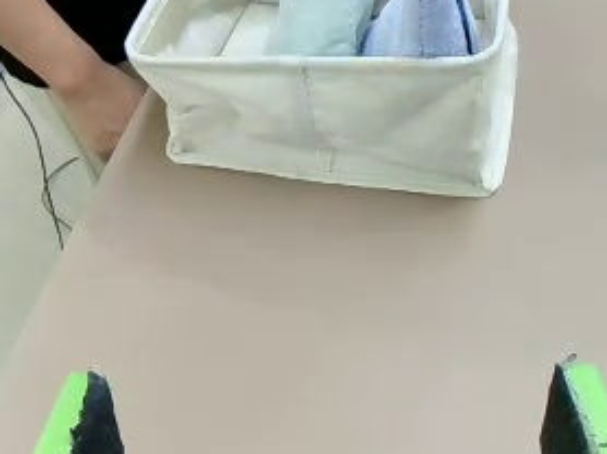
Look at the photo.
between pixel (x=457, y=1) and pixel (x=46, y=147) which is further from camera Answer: Pixel (x=46, y=147).
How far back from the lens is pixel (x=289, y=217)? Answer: 61.3 centimeters.
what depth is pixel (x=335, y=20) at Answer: 61.3 centimeters.
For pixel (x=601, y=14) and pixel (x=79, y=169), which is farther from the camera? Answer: Pixel (x=79, y=169).
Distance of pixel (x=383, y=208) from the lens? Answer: 60.9 centimeters.
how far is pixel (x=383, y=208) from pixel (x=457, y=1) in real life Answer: 17.7 centimeters.
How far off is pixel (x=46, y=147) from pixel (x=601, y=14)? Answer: 155.5 centimeters.
